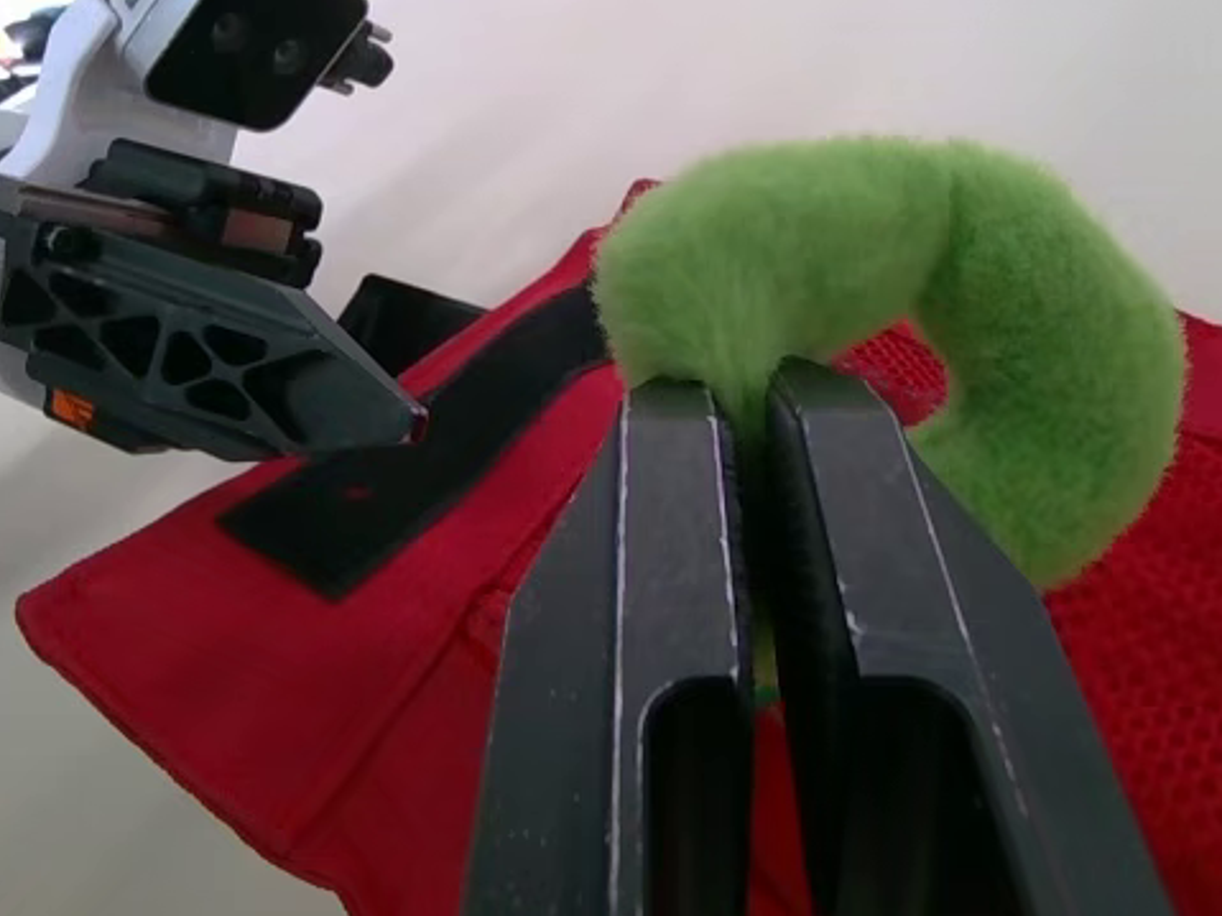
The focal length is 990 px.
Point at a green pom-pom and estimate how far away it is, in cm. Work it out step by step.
Location: (779, 251)
Endpoints: (660, 190), (1173, 441)
Apparent span = sqrt((1173 - 660)^2 + (441 - 190)^2) = 571 px
Real span ≈ 6.0 cm
Depth = focal length * real span / apparent span = 990 * 6.0 / 571 = 10.4 cm
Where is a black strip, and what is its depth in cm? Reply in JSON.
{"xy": [348, 511], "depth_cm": 16.6}
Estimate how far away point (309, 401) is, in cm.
16.6
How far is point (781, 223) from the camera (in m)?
0.098
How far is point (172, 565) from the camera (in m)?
0.156
